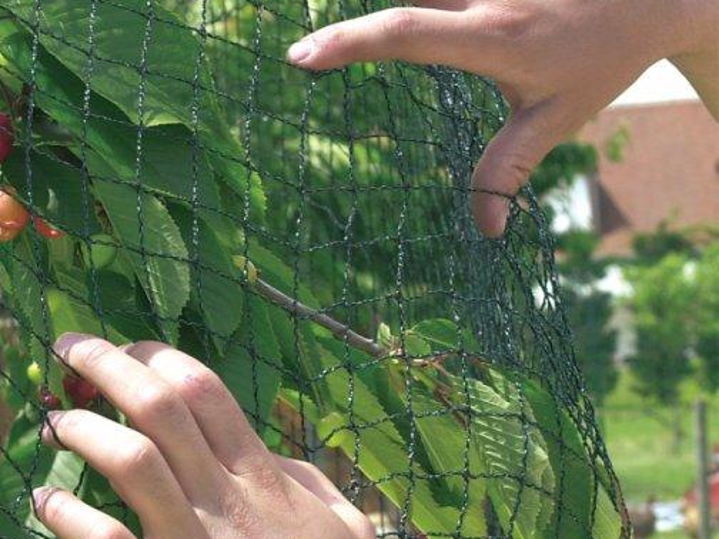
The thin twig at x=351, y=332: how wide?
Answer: The thin twig at x=351, y=332 has a width of 0.5 cm.
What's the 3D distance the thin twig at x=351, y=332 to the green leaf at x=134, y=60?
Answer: As the crow flies, the thin twig at x=351, y=332 to the green leaf at x=134, y=60 is 16.5 cm.
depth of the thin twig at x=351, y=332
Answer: Measured from the camera, the thin twig at x=351, y=332 is 96.0 cm away.
